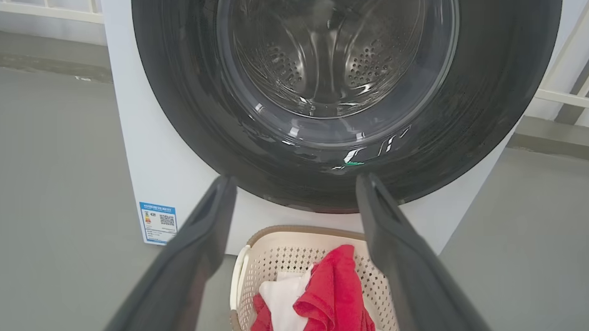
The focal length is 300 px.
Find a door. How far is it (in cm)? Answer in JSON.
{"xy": [495, 40], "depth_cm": 36.0}
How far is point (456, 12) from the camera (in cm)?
36.7
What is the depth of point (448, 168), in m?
0.45
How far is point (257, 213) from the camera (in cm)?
59.1
